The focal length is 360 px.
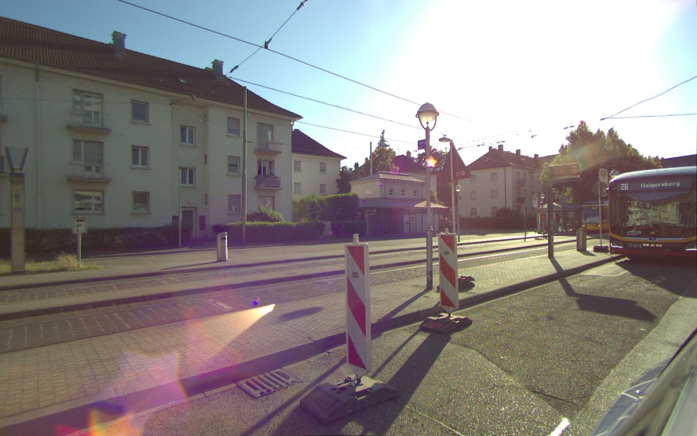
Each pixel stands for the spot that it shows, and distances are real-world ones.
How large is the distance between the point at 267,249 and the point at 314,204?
15.5 m

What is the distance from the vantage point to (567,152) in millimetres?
50521

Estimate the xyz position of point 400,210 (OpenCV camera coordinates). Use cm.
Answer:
(552, -32, 3501)

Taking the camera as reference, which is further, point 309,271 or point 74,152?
point 74,152

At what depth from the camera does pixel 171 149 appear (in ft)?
83.6

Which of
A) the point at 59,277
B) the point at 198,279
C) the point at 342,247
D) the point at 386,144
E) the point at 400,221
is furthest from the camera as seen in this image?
the point at 386,144

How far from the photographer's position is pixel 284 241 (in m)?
25.4

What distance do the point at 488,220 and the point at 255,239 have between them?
39.2 m

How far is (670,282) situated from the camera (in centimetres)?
836

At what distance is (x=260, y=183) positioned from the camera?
2859 cm

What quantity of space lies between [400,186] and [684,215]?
85.7 ft

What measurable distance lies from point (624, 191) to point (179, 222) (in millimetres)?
21338

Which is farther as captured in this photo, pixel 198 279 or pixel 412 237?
pixel 412 237

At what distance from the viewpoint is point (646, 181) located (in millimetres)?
12375

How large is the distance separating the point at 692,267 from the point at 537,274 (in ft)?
20.0

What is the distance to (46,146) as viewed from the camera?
20.5 meters

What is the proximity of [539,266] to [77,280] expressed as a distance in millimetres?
12765

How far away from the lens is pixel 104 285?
9.24m

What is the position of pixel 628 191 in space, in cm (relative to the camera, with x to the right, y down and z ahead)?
(999, -75, 1265)

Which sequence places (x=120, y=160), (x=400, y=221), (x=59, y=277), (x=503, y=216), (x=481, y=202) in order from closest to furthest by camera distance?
(x=59, y=277) < (x=120, y=160) < (x=400, y=221) < (x=503, y=216) < (x=481, y=202)

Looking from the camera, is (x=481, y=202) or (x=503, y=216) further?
(x=481, y=202)

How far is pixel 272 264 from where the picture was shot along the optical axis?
1320cm

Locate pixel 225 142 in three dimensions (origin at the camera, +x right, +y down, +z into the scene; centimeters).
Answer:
(-899, -522, 2745)
